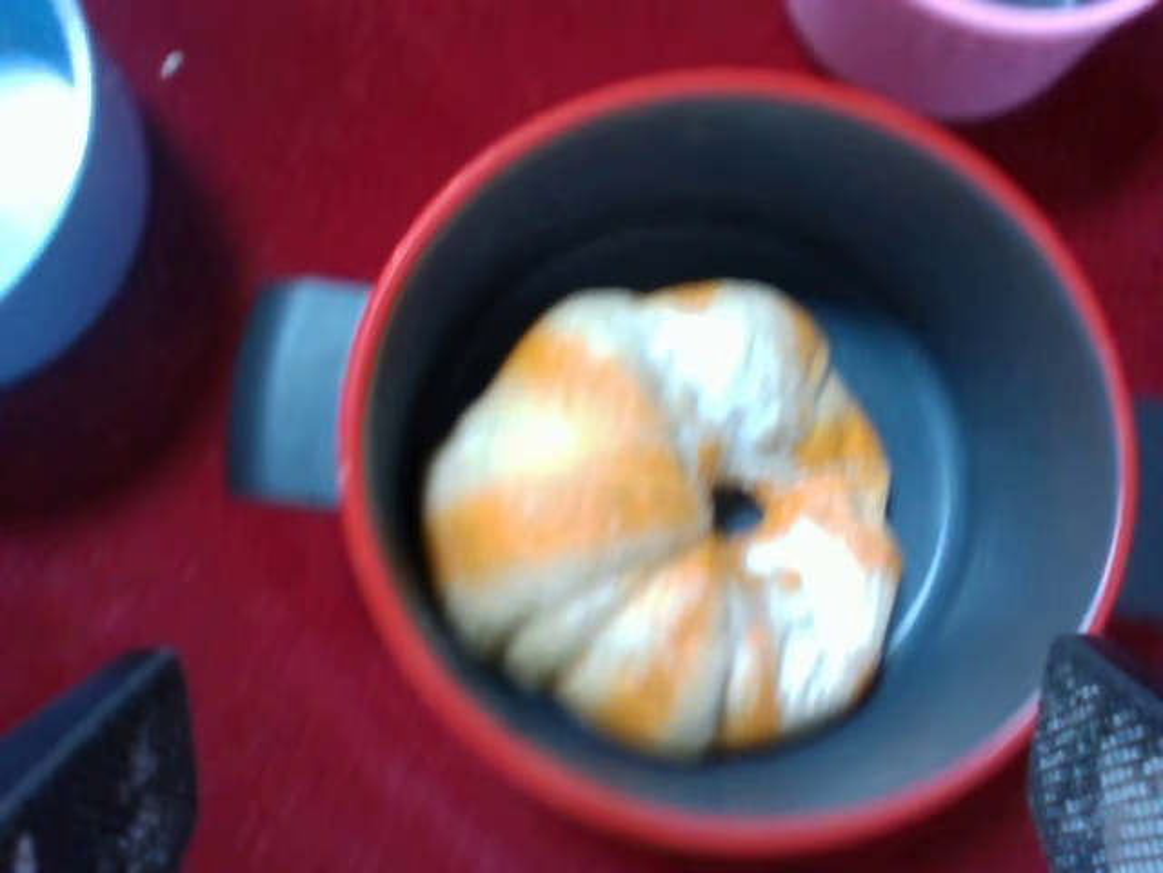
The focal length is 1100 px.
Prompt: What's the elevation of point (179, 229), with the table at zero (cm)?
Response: 0.0 centimetres

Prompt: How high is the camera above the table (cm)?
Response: 26.7 centimetres

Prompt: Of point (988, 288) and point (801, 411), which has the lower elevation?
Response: Point (801, 411)

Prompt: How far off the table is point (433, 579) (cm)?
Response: 3.6 centimetres

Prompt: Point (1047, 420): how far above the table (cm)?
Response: 5.3 centimetres

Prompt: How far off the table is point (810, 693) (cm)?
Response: 3.1 centimetres

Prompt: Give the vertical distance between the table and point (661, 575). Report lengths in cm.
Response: 4.6 centimetres

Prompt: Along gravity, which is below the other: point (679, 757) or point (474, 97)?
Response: Point (474, 97)

